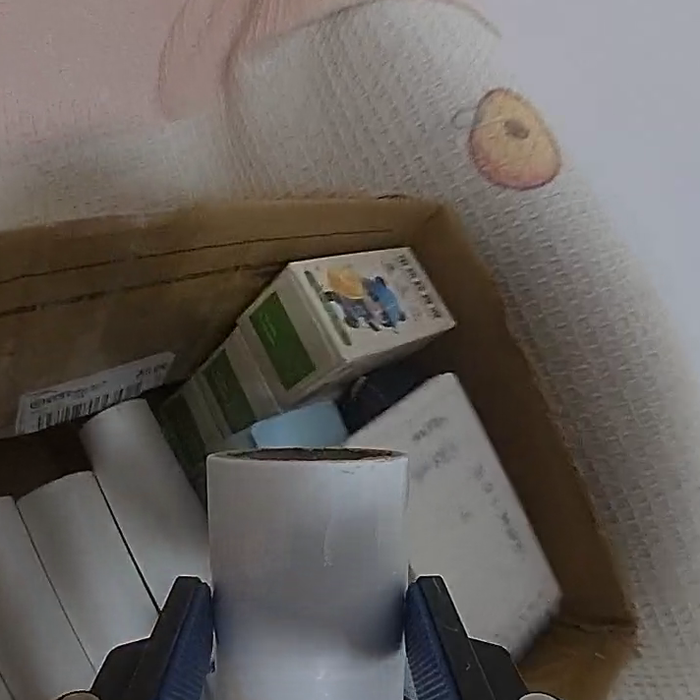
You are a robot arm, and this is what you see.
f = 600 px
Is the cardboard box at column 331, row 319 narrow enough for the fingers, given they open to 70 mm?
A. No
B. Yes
B.
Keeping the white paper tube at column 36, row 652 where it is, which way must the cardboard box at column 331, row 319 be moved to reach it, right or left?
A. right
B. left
B.
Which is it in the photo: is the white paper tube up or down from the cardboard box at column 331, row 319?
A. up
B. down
B.
